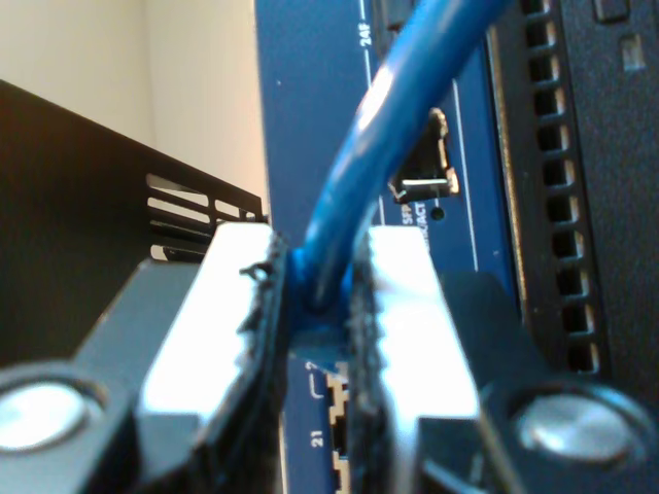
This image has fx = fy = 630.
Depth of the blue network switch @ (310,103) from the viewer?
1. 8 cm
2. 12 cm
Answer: 2
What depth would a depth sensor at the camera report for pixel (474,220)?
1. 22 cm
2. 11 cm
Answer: 2
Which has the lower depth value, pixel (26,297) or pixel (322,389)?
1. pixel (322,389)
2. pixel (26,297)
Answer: 1
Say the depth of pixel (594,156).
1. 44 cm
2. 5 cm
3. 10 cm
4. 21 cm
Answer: 3
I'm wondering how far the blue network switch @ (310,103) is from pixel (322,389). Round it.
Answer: 6 cm.
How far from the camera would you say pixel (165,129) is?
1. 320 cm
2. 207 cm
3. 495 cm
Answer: 1
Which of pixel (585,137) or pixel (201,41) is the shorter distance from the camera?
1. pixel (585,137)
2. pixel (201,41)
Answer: 1
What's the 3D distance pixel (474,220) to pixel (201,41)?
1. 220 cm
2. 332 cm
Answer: 2
